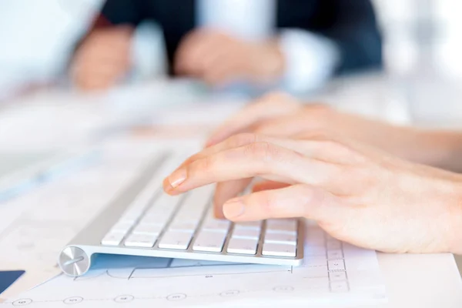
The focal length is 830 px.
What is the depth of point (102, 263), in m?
0.461
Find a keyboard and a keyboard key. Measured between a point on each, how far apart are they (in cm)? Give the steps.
Keyboard: pixel (179, 227), depth ≈ 47.7 cm
Keyboard key: pixel (279, 249), depth ≈ 45.1 cm
Offset across the image ≈ 5.7 cm
Depth offset = 47.7 - 45.1 = 2.6 cm
Distance = sqrt(offset across the image^2 + depth offset^2) = sqrt(5.7^2 + 2.6^2) = 6.3 cm
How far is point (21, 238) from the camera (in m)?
0.505
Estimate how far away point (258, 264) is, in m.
0.447
